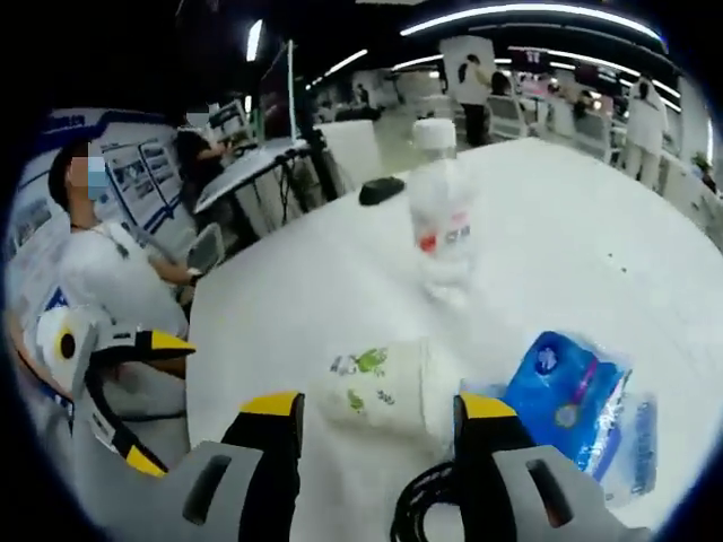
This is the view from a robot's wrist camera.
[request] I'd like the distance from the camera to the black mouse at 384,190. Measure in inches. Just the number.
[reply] 17.2
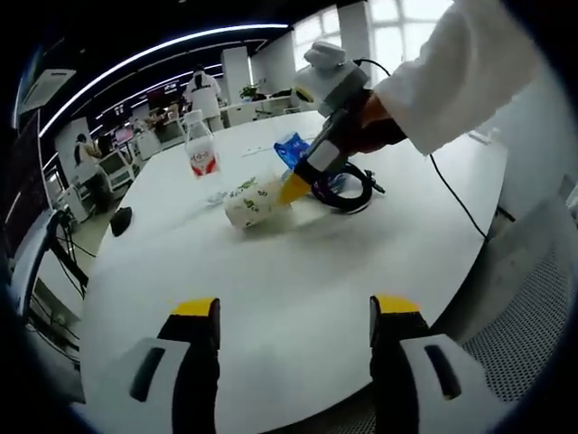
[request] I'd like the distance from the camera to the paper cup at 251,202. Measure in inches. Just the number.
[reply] 9.4
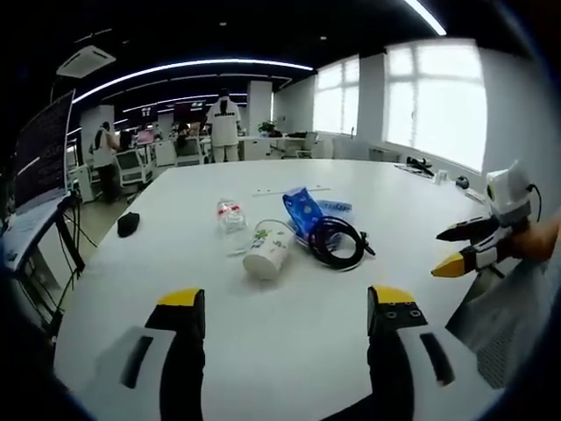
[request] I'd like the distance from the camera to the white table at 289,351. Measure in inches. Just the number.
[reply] 6.4
